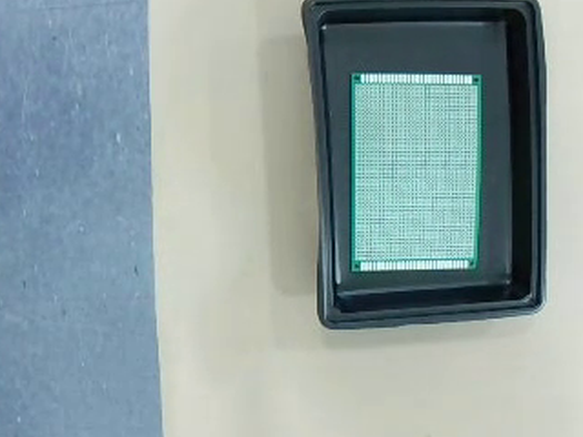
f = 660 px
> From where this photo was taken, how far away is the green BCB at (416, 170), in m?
0.393 m
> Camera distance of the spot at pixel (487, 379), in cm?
42.0 cm
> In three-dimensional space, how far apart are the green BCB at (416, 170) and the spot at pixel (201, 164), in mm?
130 mm
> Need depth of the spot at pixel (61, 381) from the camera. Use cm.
133.5 cm
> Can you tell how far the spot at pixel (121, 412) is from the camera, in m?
1.349 m
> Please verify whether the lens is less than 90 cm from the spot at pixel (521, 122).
Yep
